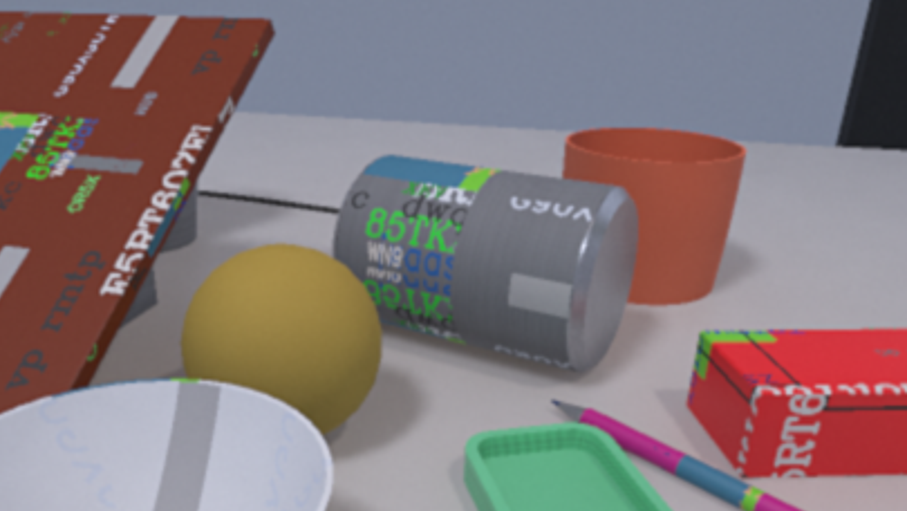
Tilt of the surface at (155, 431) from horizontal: 62 deg
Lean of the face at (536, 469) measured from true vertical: 90 deg
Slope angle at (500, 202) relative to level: 32 deg
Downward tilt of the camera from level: 19 deg
